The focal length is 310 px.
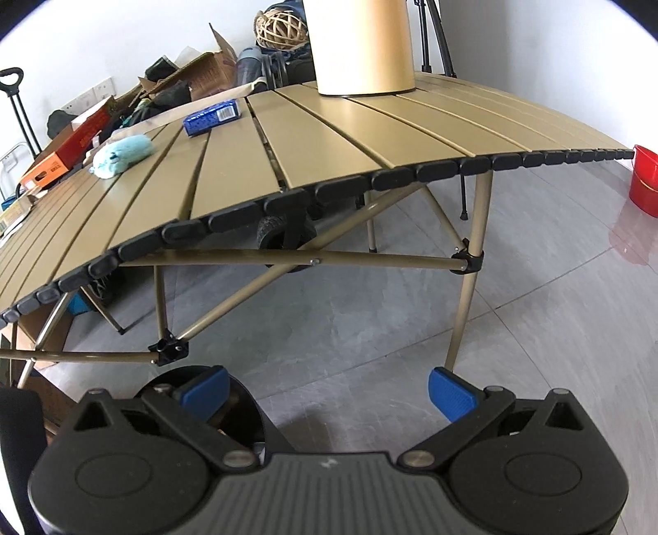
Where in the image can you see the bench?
[329, 136]

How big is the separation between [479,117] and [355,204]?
865mm

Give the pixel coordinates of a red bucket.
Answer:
(646, 181)

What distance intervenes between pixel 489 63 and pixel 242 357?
2.644 metres

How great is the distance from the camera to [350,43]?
0.282 metres

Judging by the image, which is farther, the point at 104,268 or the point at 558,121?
the point at 558,121

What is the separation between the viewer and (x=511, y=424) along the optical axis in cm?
7.5

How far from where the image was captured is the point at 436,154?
171 millimetres

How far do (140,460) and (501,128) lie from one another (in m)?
0.312

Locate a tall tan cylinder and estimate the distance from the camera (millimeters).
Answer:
[362,45], 283 millimeters

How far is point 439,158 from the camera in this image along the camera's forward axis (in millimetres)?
166

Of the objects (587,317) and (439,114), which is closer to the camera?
(439,114)

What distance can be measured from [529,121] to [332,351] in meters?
0.578

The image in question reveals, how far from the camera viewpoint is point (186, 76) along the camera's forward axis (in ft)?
1.856

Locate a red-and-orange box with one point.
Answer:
[66, 152]

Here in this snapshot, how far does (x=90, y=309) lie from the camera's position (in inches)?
35.43

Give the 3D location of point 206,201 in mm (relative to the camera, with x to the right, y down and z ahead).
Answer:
(-75, -57, 167)

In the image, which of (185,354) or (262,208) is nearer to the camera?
(262,208)

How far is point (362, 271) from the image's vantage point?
83.6cm

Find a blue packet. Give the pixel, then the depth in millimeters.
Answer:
[212,115], 325 millimeters

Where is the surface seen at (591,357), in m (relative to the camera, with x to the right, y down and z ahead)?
(0.629, 0.145, 0.528)

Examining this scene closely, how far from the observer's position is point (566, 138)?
0.200 metres
